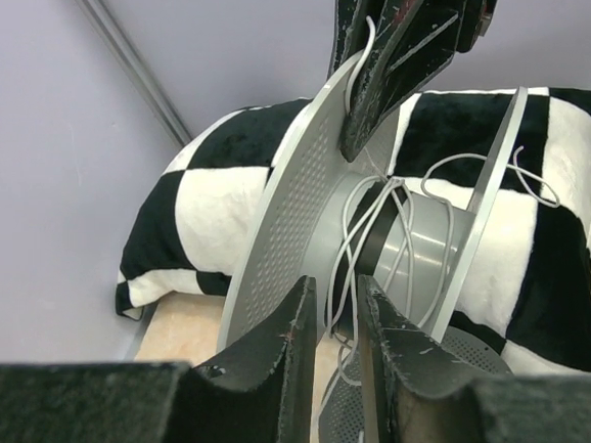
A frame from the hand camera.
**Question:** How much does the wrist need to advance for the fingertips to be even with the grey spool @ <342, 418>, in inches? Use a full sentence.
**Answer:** In the gripper's forward direction, the gap from the tips to the grey spool @ <342, 418> measures 2.4 in.

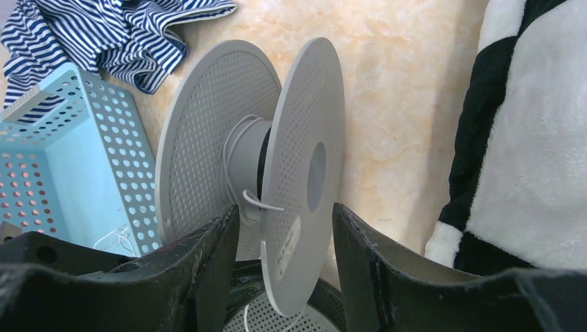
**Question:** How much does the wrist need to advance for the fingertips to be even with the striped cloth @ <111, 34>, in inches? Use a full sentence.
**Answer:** In the gripper's forward direction, the gap from the tips to the striped cloth @ <111, 34> measures 13.4 in.

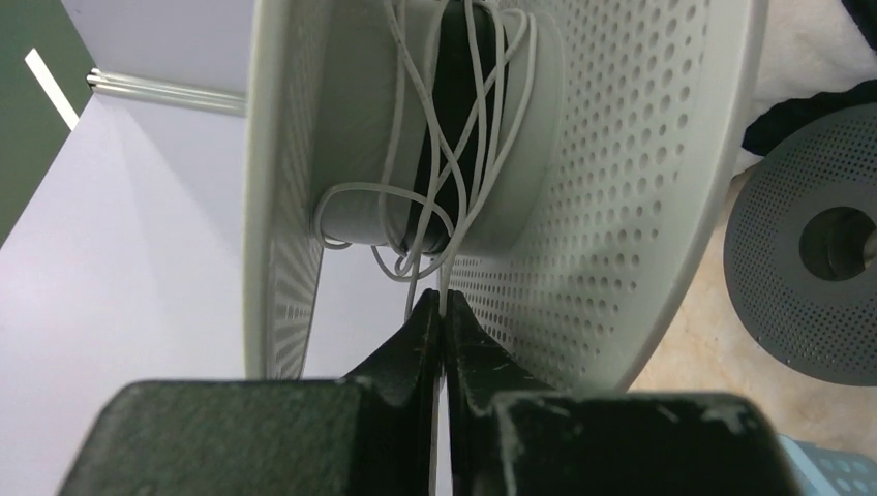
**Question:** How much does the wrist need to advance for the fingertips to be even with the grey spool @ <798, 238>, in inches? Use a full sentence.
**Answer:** In the gripper's forward direction, the gap from the tips to the grey spool @ <798, 238> measures 5.9 in.

